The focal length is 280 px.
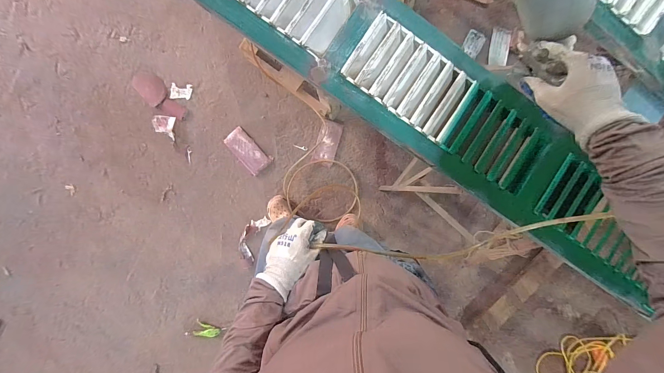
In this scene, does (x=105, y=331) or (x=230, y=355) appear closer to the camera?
(x=230, y=355)

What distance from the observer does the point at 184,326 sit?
1.298 meters

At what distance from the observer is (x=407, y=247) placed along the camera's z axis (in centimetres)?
140.4

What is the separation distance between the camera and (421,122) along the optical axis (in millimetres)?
669

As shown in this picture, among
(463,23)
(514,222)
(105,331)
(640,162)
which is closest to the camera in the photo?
(640,162)

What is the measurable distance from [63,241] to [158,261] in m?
0.405

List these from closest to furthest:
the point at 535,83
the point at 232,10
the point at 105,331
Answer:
the point at 535,83 < the point at 232,10 < the point at 105,331

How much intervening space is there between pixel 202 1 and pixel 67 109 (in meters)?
1.067

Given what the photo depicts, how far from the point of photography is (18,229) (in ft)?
4.051

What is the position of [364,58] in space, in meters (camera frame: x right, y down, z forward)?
(0.074, -0.293, 0.647)

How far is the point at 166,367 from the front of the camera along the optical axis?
4.203 ft

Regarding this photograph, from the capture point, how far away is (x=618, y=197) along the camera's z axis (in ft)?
1.005

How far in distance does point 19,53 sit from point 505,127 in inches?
74.38

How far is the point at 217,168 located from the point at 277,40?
2.680ft

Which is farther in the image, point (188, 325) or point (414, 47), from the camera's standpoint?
point (188, 325)

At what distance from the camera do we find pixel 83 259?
1256 mm

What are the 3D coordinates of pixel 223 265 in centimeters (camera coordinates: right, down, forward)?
(-50.2, 36.4, 130.7)

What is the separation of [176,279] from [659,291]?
58.64 inches

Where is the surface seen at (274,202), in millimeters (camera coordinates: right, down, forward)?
(-261, 72, 1283)

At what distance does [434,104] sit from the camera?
2.195 ft

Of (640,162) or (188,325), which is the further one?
(188,325)

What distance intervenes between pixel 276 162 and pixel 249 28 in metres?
0.747

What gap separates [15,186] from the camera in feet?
4.001
